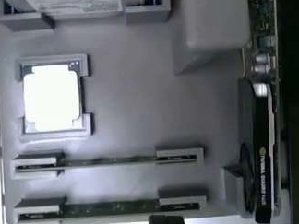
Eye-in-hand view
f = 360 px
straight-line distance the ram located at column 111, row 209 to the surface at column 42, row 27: 6.0 in
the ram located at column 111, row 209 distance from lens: 11.0 in
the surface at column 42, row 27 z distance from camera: 11.1 in
